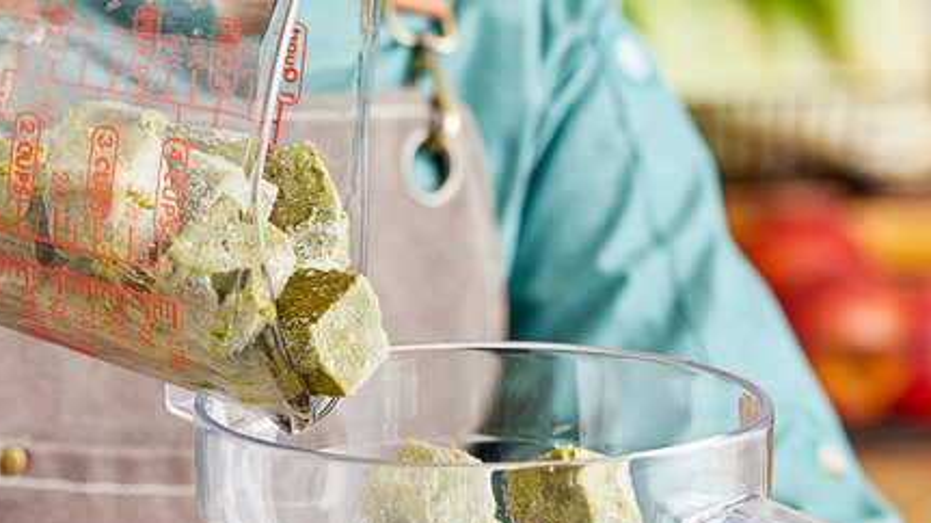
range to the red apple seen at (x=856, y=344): 1.480 m
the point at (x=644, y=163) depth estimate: 1.007 m
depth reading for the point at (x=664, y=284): 0.988 m
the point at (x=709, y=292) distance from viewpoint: 0.986 m
